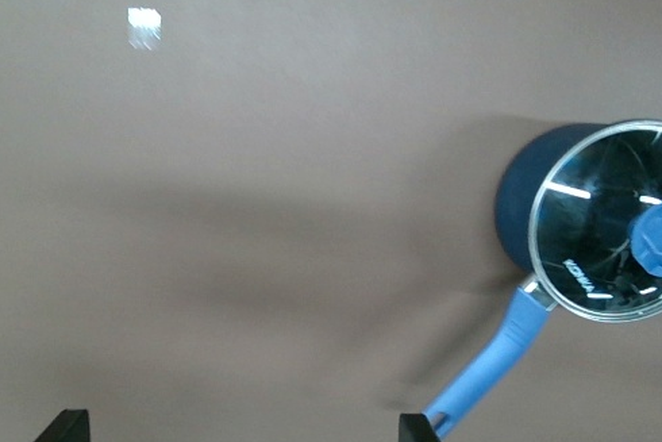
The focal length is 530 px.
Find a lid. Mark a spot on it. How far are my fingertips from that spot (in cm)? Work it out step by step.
Where the fingertips would meet: at (246, 422), depth ≈ 16.4 cm
Lid: at (619, 212), depth ≈ 41.7 cm
Forward = object depth - fingertip depth = 41.7 - 16.4 = 25.3 cm
Right of the fingertips ≈ 28.3 cm
Down from the fingertips ≈ -7.2 cm
Straight-line distance = √(forward² + right² + down²) = √(25.3² + 28.3² + (-7.2)²) = 38.6 cm
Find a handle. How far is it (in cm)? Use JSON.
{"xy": [526, 316], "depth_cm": 45.6}
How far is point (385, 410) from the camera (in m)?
0.561
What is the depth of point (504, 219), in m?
0.491
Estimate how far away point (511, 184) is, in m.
0.484
